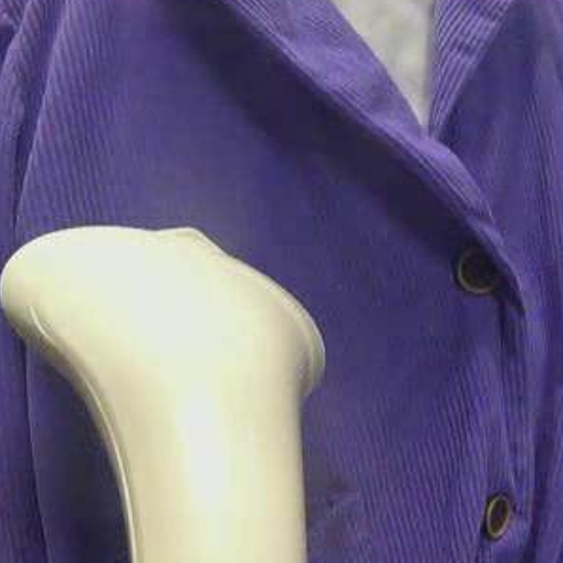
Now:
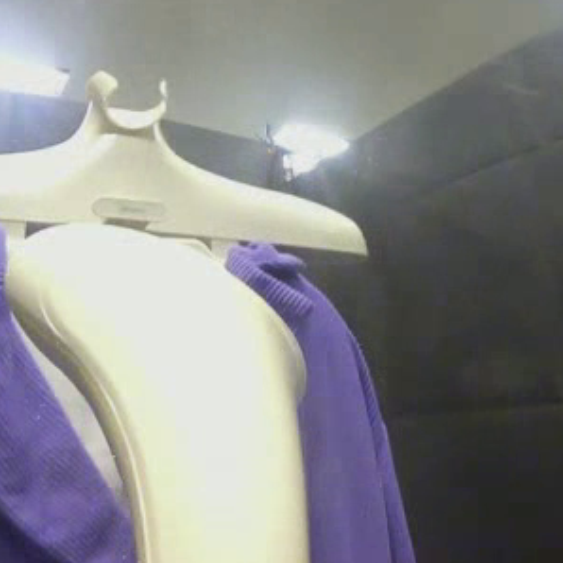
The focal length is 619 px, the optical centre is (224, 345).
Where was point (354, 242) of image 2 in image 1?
out of view
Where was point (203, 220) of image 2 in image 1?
out of view
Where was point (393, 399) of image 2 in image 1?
hidden
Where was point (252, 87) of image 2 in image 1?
out of view
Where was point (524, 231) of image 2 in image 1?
out of view
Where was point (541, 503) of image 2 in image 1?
out of view
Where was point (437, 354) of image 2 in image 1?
out of view
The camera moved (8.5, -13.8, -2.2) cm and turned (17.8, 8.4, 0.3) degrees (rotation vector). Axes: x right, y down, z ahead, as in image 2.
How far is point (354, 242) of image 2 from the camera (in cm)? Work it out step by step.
In image 1: out of view, so can't triangulate
Depth ≈ 46.6 cm
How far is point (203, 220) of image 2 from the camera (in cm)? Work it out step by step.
In image 1: out of view, so can't triangulate
Depth ≈ 40.2 cm
